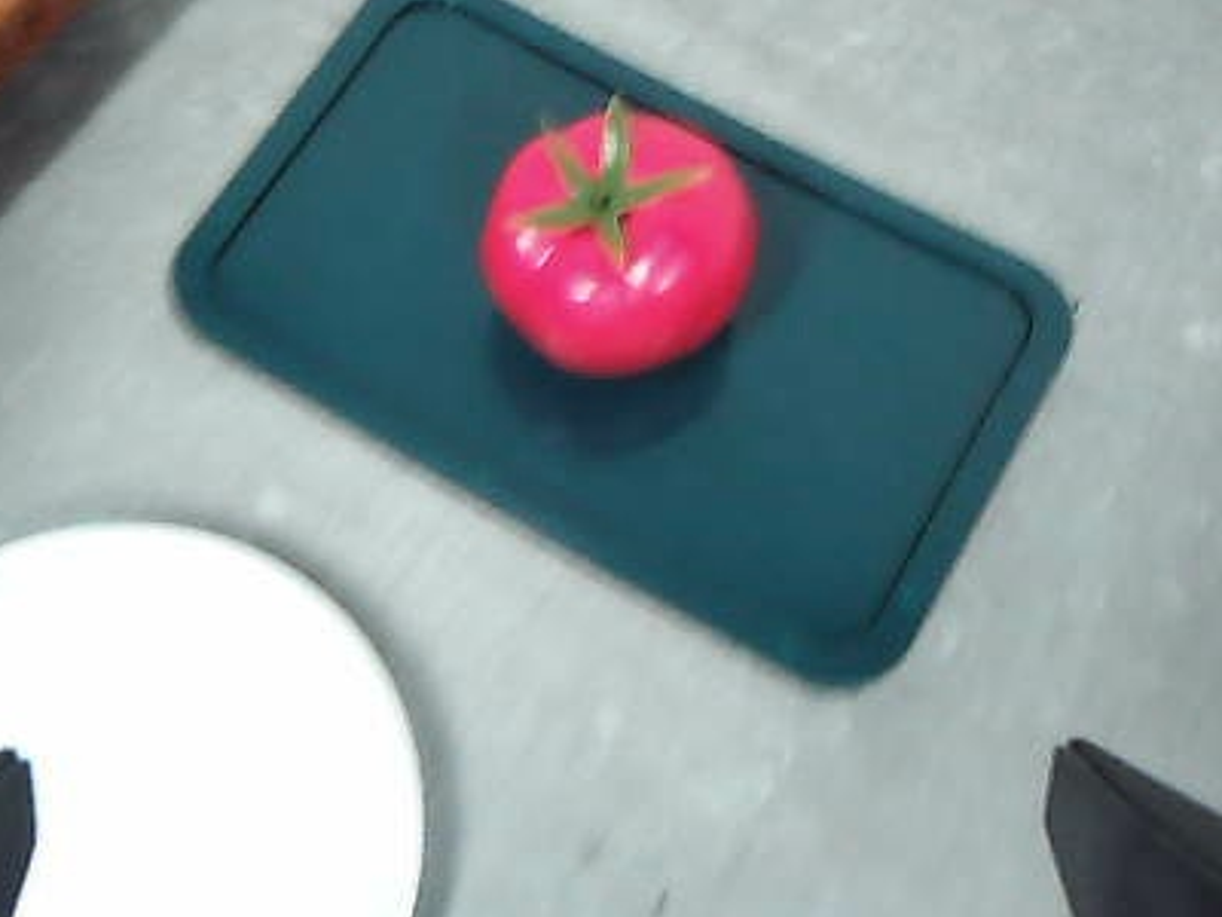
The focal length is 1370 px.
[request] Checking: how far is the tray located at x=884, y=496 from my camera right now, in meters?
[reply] Maybe 0.429m.
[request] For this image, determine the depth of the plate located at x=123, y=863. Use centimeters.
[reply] Its depth is about 39.7cm.
